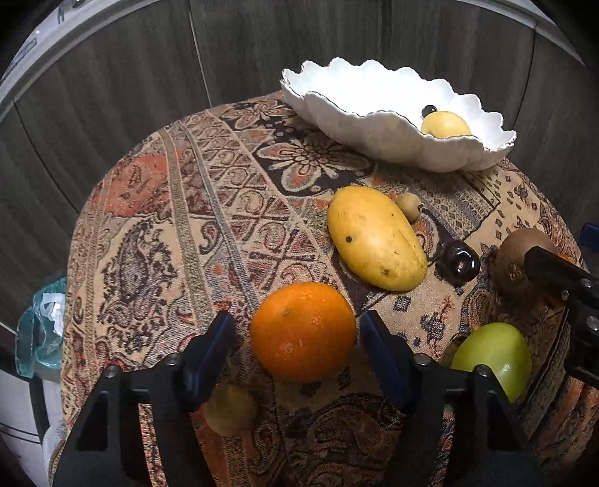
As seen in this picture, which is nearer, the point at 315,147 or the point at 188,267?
the point at 188,267

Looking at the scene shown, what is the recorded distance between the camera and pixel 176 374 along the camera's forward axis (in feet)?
0.210

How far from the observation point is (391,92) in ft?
0.905

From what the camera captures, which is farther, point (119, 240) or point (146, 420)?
point (119, 240)

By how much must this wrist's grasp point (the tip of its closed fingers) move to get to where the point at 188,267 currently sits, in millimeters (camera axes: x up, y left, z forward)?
(26, 74, 15)

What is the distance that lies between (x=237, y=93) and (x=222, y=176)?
0.321 metres

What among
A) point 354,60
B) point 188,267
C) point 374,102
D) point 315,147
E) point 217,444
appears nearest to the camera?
point 217,444

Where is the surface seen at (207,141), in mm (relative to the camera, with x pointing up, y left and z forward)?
(141, 112, 248)

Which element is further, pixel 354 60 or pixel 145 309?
pixel 354 60

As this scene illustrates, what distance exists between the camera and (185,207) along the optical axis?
0.591ft

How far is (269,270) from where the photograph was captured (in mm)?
142

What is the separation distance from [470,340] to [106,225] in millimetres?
307

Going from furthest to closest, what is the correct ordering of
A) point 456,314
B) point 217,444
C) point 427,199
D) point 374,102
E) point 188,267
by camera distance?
point 374,102
point 427,199
point 188,267
point 456,314
point 217,444

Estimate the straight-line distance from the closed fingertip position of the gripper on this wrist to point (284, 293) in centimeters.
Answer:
3.6

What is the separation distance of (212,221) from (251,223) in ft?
0.106

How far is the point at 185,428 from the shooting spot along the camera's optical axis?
44mm

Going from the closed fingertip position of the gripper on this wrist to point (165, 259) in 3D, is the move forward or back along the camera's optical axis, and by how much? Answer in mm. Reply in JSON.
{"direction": "forward", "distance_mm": 20}

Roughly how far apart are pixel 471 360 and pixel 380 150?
0.524ft

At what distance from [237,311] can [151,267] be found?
79 millimetres

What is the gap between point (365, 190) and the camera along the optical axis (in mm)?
135

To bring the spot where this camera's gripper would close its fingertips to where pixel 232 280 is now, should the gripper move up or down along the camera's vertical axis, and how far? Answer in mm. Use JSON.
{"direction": "up", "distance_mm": 19}

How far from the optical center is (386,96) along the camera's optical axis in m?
0.278

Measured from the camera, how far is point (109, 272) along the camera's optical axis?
14.5cm

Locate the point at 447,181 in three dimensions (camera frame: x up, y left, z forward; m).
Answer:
(0.073, -0.151, 0.187)

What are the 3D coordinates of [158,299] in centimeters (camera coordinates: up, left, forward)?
(-3.0, 9.2, 13.2)

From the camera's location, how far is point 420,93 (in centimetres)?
26.0

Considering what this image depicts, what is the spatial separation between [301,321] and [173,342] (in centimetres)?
8.4
